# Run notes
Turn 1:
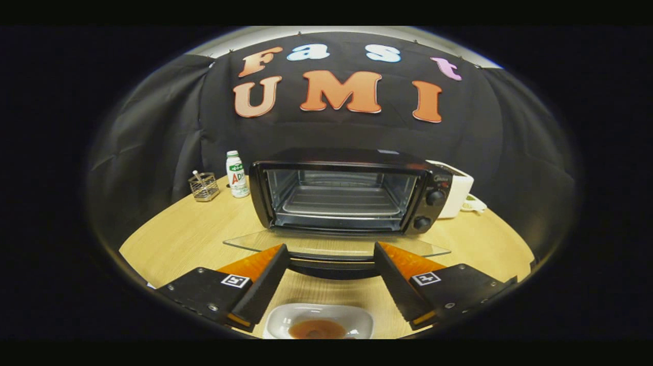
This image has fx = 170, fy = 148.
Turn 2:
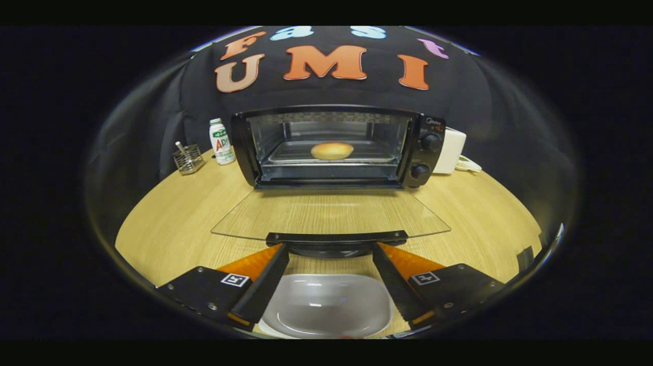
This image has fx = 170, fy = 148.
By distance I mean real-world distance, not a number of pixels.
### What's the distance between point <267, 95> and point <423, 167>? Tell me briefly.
76.6 cm

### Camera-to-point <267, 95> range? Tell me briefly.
67.3 cm from the camera.

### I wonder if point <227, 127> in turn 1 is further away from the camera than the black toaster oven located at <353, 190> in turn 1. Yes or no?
yes

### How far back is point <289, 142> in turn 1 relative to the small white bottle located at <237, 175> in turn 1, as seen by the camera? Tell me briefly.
31.5 cm behind.

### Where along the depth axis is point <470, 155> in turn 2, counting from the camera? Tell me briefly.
It's roughly 73.0 cm from the lens.

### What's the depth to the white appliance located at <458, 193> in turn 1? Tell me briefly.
It's roughly 34.1 cm from the lens.

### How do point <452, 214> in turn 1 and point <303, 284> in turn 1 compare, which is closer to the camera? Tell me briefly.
It's point <303, 284> in turn 1.

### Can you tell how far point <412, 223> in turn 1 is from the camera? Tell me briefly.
Around 28.9 cm.

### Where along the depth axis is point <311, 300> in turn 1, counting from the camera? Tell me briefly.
It's about 19.9 cm away.

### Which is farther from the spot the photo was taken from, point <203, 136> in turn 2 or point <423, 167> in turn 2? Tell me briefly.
That would be point <203, 136> in turn 2.

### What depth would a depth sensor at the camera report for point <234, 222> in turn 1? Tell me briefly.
The depth is 39.2 cm.

